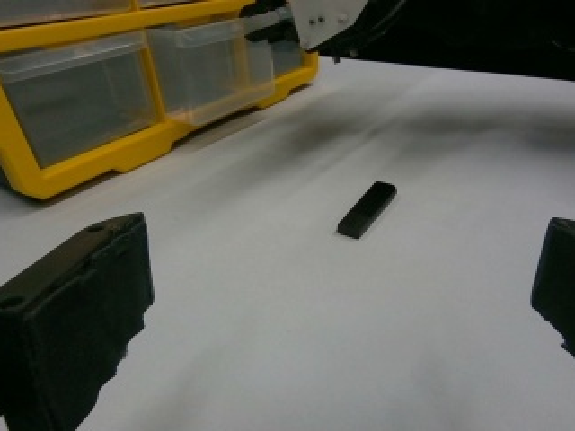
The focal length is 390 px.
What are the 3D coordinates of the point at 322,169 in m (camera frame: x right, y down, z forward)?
(0.030, -0.038, 0.326)

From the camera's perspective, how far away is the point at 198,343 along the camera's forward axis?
18.3 centimetres

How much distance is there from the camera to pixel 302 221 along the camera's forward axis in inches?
10.39

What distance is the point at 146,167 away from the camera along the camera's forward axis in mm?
349

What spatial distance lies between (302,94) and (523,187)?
0.308 meters

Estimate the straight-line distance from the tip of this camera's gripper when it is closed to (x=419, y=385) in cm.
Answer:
8.8

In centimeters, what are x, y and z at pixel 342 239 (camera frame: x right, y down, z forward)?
(3.5, 1.5, 24.4)

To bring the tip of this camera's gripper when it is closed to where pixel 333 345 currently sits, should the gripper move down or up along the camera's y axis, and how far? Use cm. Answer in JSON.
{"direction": "down", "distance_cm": 5.3}

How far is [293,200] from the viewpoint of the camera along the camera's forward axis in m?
0.287

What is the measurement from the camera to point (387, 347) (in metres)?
0.175

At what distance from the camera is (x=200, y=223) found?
0.269 metres

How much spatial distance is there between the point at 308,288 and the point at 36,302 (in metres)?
0.160

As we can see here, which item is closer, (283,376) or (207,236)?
(283,376)

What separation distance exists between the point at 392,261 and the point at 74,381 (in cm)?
18.5

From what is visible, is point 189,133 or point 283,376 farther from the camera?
point 189,133

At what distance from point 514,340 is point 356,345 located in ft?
0.238

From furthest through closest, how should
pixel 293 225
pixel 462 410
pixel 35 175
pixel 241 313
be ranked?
pixel 35 175, pixel 293 225, pixel 241 313, pixel 462 410

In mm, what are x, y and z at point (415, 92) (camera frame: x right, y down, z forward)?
(166, -158, 493)

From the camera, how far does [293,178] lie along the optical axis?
316 millimetres

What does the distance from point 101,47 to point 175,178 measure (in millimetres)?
112

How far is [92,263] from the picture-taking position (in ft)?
0.240

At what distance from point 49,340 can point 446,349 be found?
0.525ft

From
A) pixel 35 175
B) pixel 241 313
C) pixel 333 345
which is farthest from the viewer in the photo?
pixel 35 175

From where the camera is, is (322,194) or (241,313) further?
(322,194)

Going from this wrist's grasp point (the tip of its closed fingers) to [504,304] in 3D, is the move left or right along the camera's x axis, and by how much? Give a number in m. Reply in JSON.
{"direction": "right", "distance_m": 0.094}

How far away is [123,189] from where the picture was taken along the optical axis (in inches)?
12.48

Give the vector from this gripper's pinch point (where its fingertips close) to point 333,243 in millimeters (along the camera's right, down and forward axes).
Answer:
(13, 11, 130)
